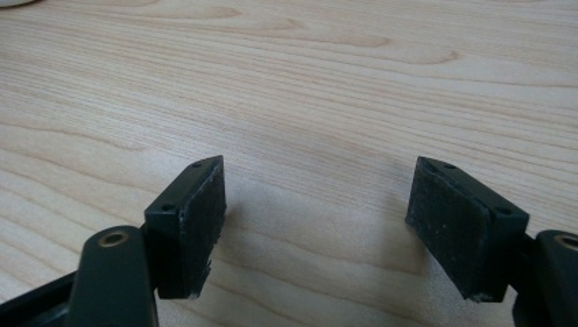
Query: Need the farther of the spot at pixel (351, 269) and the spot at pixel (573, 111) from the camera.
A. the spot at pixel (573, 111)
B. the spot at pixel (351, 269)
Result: A.
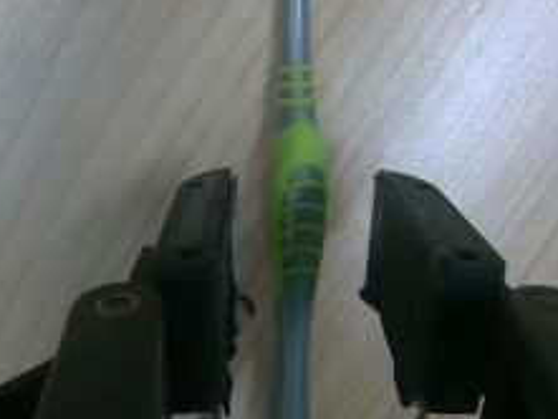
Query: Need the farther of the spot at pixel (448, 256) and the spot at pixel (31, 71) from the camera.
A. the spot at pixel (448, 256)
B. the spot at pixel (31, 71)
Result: B.
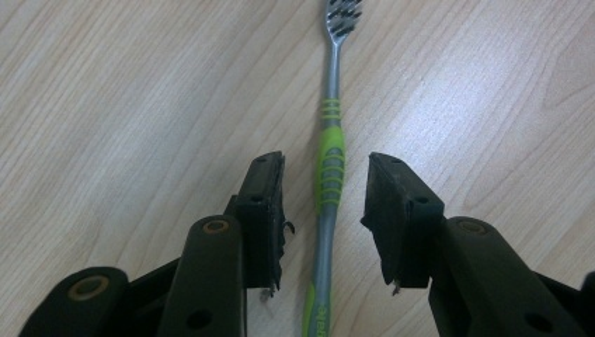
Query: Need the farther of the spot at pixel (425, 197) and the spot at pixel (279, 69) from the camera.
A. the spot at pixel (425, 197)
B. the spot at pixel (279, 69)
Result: B.
